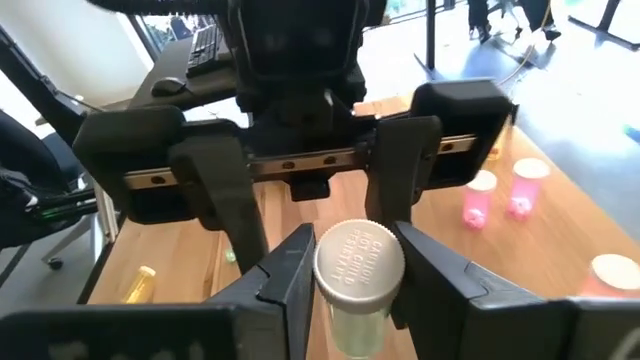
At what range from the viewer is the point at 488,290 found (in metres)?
0.063

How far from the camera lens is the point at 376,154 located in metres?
0.137

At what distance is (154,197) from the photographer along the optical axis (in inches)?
6.14

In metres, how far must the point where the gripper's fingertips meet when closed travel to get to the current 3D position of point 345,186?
0.522

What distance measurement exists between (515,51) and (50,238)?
349.2 cm

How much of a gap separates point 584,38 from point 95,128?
3.299 meters

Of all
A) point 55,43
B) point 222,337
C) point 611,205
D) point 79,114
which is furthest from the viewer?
point 55,43

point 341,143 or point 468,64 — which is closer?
point 341,143

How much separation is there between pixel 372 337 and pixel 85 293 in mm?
648

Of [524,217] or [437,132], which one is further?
[524,217]

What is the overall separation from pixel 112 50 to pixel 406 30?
2858 mm

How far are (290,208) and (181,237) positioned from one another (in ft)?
0.704

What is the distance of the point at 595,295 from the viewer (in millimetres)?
230

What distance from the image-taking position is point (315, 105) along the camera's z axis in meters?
0.139

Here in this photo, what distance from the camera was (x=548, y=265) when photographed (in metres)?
0.290

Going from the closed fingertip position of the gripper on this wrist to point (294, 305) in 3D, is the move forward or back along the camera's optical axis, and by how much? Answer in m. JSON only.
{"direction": "back", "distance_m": 0.043}

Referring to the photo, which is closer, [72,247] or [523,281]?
[523,281]

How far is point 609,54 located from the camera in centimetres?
224.5

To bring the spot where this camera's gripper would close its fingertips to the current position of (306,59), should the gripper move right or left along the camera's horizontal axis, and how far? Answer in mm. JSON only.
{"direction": "left", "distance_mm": 19}

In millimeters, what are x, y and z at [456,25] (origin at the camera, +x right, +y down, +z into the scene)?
(1227, -1462, 3050)

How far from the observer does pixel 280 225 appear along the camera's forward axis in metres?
0.589

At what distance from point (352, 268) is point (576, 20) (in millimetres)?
3441

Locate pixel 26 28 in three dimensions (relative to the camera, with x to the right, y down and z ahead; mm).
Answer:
(-2594, -1306, 2780)

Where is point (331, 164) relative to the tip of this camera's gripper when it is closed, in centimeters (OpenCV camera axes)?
(-0.8, -2.6, 5.0)

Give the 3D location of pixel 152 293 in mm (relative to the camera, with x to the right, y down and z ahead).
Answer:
(-288, 188, 532)

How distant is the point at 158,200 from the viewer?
0.157m

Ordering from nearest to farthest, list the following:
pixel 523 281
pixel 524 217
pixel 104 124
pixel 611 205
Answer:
pixel 104 124, pixel 523 281, pixel 524 217, pixel 611 205
